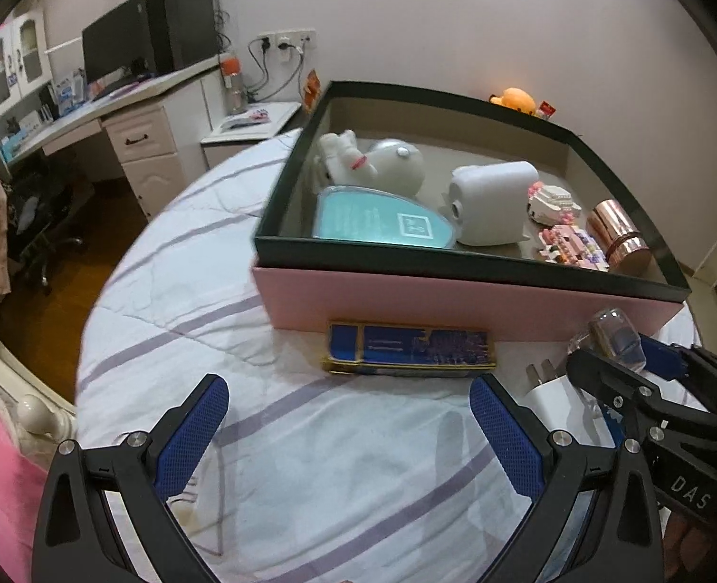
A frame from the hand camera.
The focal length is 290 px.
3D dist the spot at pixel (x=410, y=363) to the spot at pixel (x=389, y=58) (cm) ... 123.3
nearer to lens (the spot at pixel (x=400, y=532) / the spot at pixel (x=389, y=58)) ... spot at pixel (x=400, y=532)
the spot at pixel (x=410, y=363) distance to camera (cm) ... 12.1
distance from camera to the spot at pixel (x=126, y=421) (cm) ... 9.7
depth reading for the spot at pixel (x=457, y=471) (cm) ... 10.1
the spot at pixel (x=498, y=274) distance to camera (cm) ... 10.2
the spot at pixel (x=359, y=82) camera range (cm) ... 22.9
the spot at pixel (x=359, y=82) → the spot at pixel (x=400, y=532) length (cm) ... 32.9
